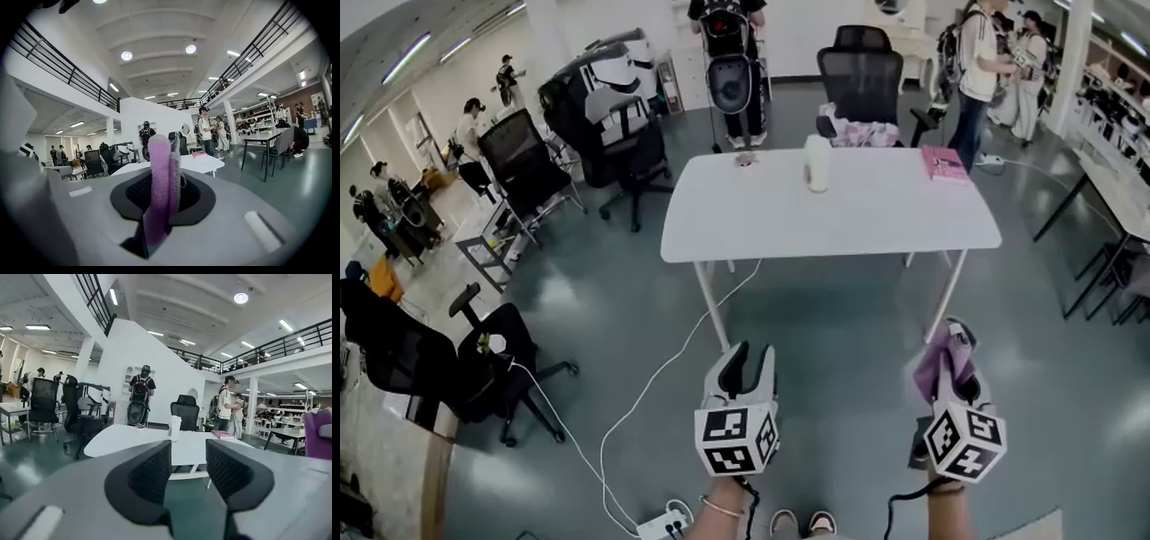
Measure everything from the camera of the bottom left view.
Query: Depth estimate for the container located at [174, 425], please. Roughly is fine. Spell it out.
Result: Eighty-four centimetres.
Query: Please tell me the depth of the spot at pixel [172, 304] as seen from the camera. Roughly is fine. Spell it out.
Result: Four hundred seventy-four centimetres.
Query: how far is it the container located at [174, 425] to the spot at pixel [261, 323]
Roughly is fine. Spell it out.
Result: Six hundred nine centimetres.
Query: Depth-wise, which is further back, the spot at pixel [261, 323] or the spot at pixel [165, 431]?
Result: The spot at pixel [261, 323].
Query: From this vantage point, how far off is the spot at pixel [133, 375]? Roughly is fine. Spell it out.
Result: Three hundred sixty-six centimetres.
Query: Give me the range from the camera to the spot at pixel [93, 369]. Roughly is fine. Spell it out.
Result: Five hundred twenty-four centimetres.
Query: Can you estimate how far the spot at pixel [146, 284] is from the spot at pixel [133, 375]? Roughly is fine. Spell it out.
Result: Four hundred eighty-two centimetres.
Query: Give the depth of the spot at pixel [146, 284] relative to the camera. Roughly is fine. Spell it out.
Result: Three hundred sixty-eight centimetres.
